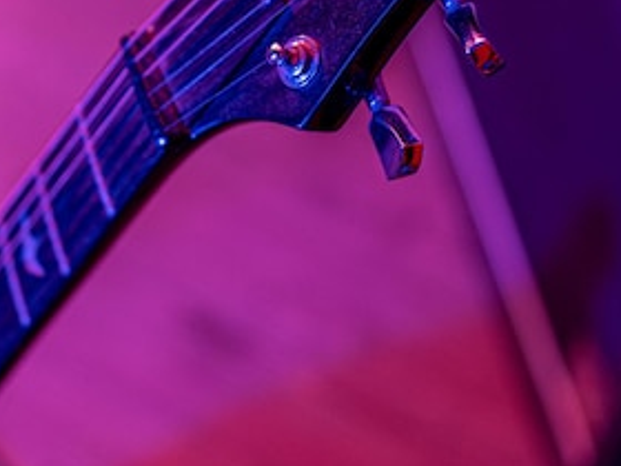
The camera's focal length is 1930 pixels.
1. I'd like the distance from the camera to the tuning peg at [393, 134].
24.0 in or so.
